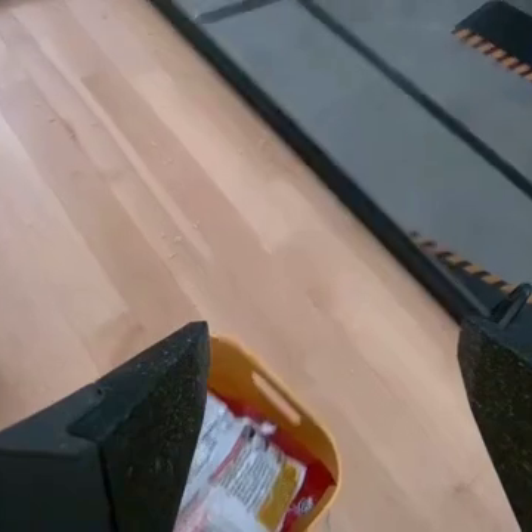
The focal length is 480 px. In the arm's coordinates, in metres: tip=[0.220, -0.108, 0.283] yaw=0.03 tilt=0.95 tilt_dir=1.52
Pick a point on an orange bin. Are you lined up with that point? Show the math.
Orange bin: pixel (241, 379)
Going straight down, the gripper lands at: (263, 500)
Error right in the image ≈ -0.019 m
Error up in the image ≈ 0.080 m
Image right, in the arm's axes = (cos(yaw), sin(yaw)) = (cos(0.03), sin(0.03)) = (1.000, 0.030)
Image up, in the arm's axes = (-sin(yaw), cos(yaw)) = (-0.030, 1.000)
Move = error right · image right + error up · image up = -0.019 · (1.000, 0.030) + 0.080 · (-0.030, 1.000) = (-0.021, 0.079) m
New position = tip + move = (0.220, -0.108) + (-0.021, 0.079) = (0.199, -0.029) m
Length of the move = √((-0.021)² + 0.079²) = 0.082 m
Lined up (within 0.02 m)? 0.082 ≥ 0.02, so no
